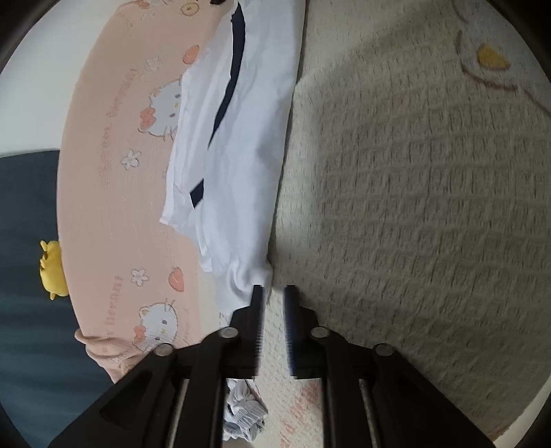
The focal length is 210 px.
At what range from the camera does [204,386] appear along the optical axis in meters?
0.048

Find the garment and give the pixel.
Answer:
[240,165]

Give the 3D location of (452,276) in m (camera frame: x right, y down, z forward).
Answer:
(0.063, 0.015, 0.053)

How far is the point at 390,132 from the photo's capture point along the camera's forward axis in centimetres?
6.9

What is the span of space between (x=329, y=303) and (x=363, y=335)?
27mm

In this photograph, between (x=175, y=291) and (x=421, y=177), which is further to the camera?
(x=175, y=291)

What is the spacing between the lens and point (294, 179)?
0.125 meters

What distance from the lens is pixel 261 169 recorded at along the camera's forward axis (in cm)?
13.4

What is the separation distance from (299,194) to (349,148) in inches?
1.71

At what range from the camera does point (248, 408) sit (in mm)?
173

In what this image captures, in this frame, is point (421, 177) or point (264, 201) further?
point (264, 201)

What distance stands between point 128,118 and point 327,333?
59.9cm

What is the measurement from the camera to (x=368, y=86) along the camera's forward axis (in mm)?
73

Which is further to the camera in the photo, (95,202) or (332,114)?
(95,202)

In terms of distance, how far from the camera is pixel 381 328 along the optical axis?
0.079 m

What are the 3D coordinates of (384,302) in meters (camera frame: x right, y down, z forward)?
(0.048, 0.030, 0.079)

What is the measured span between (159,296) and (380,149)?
59.3 cm

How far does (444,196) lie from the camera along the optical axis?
0.181 feet

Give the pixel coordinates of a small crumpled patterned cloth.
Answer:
(242,410)
